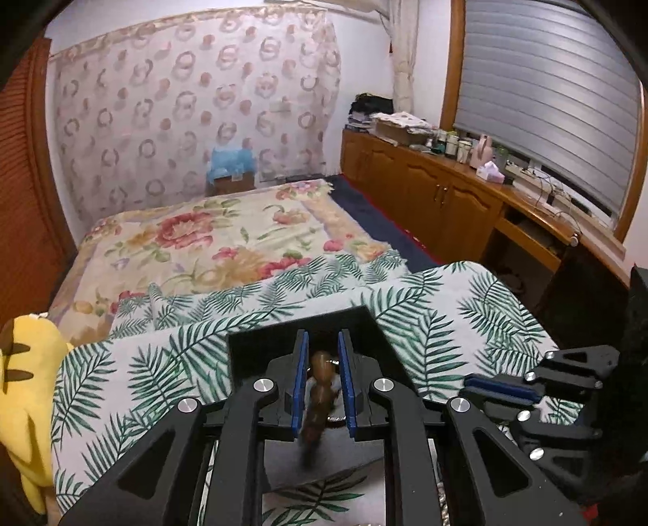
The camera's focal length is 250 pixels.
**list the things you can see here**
A bed with floral and leaf-print covers, a yellow plush toy, wooden cabinets, a window blind, a patterned curtain, a dark tray with a brown object, and a black gripper.

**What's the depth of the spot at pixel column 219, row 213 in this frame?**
104.2 centimeters

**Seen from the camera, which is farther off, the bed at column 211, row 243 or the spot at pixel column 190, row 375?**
the bed at column 211, row 243

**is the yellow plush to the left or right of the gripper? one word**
Left

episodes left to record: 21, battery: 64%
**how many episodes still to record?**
21 episodes

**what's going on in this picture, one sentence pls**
A black gripper is reaching toward a brown object at a dark tray on a leaf-print cover in a bedroom.

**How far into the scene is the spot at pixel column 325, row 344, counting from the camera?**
22.4 centimeters

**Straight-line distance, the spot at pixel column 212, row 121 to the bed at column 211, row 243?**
123.6 centimeters

